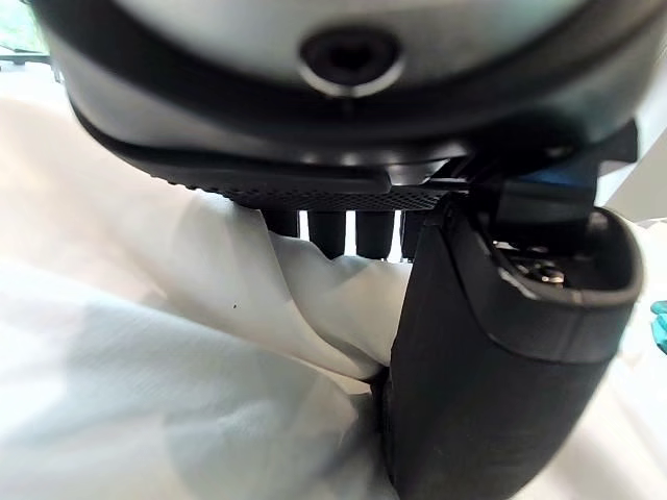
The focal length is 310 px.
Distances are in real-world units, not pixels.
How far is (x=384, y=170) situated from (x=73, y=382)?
106 millimetres

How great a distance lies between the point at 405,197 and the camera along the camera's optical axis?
7.6 cm

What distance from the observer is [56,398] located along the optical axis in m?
0.086

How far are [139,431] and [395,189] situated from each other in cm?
9.6

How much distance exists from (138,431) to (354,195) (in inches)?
3.49

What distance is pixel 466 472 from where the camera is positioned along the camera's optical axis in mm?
61

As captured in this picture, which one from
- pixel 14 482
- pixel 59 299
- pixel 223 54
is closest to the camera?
pixel 223 54

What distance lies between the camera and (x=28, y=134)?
0.448ft

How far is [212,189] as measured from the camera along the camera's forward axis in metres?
0.075

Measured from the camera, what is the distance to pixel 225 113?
0.164 feet

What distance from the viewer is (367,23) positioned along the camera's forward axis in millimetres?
39

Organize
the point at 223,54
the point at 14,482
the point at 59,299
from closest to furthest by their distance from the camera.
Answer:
the point at 223,54 < the point at 14,482 < the point at 59,299

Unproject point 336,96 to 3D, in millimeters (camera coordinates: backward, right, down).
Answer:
(-49, -2, -27)

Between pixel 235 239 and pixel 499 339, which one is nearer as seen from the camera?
pixel 499 339

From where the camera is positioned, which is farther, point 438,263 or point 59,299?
point 59,299

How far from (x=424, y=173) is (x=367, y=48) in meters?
0.026

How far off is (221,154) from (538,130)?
0.055 meters

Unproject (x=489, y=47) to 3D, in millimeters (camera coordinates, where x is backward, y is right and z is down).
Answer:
(-42, 20, -30)

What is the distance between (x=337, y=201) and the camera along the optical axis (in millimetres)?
81

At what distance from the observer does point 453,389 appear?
0.187 feet

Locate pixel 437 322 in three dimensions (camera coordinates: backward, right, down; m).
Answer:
(-0.060, 0.018, 0.011)

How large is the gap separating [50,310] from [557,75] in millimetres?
142
